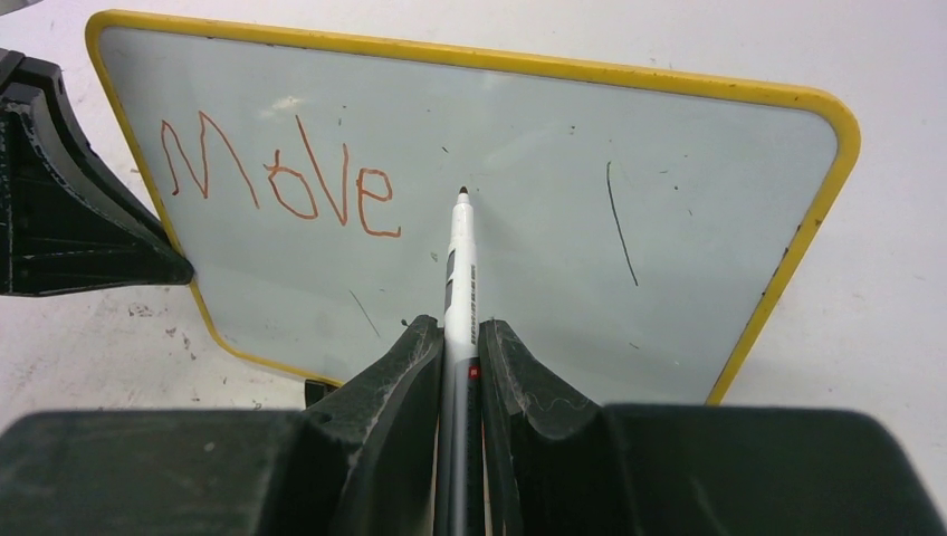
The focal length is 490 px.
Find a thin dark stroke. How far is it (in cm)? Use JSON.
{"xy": [610, 161], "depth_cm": 17.1}
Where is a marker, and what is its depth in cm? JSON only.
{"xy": [458, 494], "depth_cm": 9.6}
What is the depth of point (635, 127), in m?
0.162
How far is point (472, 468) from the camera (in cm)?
10.0
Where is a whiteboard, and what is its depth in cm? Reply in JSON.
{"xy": [652, 179], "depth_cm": 16.9}
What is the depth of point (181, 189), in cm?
24.5
